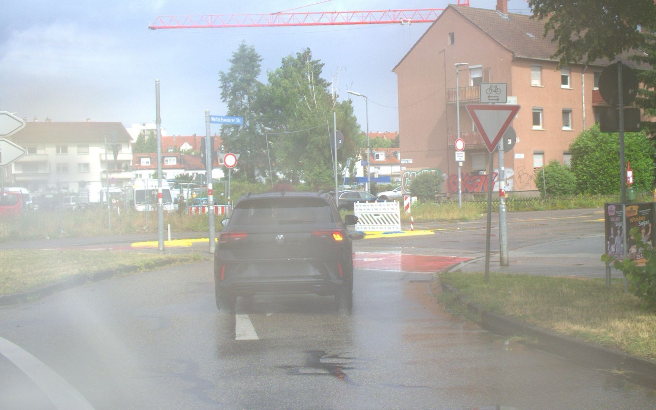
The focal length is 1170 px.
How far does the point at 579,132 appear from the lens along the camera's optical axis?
7736cm

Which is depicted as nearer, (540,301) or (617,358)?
(617,358)

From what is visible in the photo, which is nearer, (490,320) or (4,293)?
(490,320)

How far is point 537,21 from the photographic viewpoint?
17.5 meters

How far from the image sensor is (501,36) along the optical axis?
7404 cm

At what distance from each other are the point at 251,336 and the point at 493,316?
2916mm

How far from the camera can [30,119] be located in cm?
2285

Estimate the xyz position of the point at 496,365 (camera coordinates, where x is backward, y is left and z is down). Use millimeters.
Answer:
(-10378, -1511, 1447)

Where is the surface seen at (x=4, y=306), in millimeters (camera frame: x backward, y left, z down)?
(-16480, 4526, 1478)

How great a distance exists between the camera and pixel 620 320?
1260 centimetres

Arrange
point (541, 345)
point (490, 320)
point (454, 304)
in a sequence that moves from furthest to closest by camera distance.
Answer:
point (454, 304) → point (490, 320) → point (541, 345)

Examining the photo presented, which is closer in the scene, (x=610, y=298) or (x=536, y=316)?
(x=536, y=316)

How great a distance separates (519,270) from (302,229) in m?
8.33

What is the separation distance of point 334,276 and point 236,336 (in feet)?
4.60

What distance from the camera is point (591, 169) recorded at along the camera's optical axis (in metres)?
73.2

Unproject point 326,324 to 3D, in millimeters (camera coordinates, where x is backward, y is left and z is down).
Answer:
(-14146, -13, 1480)

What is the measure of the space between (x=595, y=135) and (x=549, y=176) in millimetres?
5816

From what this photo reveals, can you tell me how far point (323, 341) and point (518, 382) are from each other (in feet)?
17.0

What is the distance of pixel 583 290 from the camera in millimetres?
16403

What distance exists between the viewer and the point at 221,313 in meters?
14.2

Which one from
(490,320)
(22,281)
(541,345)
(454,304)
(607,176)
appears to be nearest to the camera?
(541,345)

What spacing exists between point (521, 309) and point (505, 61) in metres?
61.1

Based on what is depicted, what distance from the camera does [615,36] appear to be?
49.7 ft
